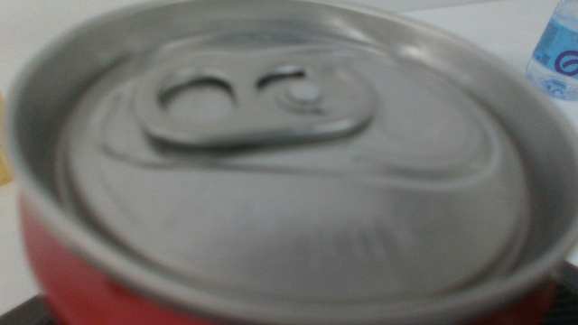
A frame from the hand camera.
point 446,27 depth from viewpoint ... 46.3 centimetres
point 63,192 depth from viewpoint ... 16.8 centimetres
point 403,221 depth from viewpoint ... 16.6 centimetres
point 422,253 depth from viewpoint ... 15.5 centimetres
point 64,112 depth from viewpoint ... 20.6 centimetres
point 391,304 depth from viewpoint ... 14.6 centimetres
